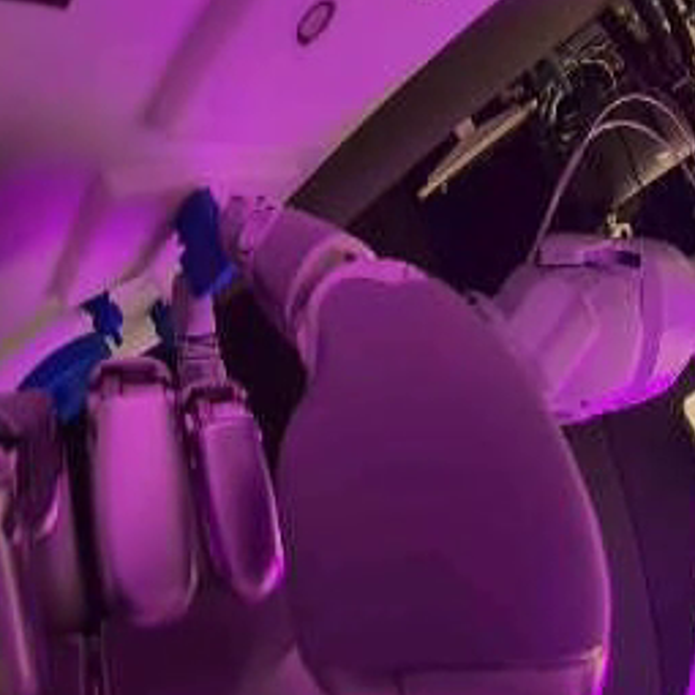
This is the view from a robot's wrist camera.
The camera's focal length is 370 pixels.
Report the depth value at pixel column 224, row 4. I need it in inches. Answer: 2.4 in from the camera.
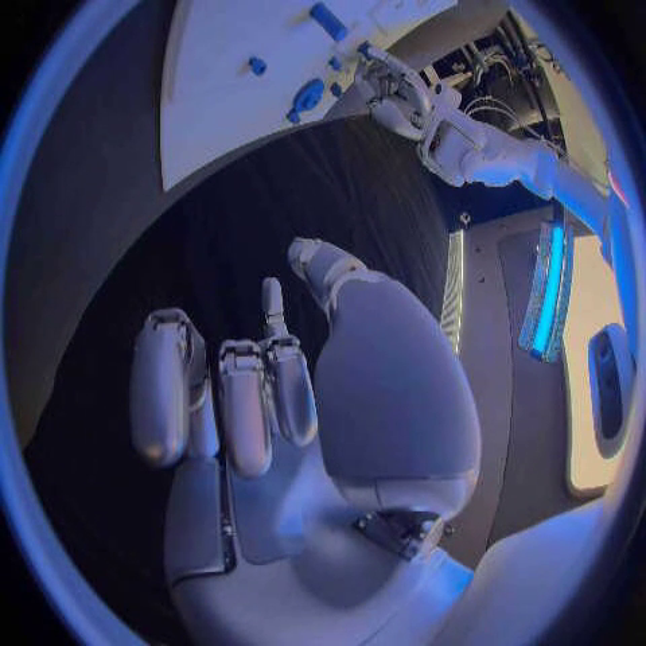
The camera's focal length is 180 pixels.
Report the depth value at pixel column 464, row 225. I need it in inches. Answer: 85.9 in from the camera.
